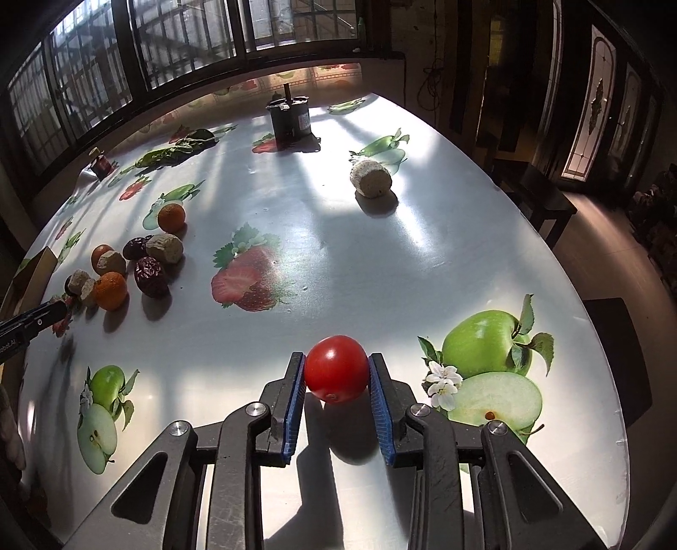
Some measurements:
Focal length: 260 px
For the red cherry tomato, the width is twenty-seven millimetres.
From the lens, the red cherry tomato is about one hundred one millimetres away.
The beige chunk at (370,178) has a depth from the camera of two hundred six millimetres.
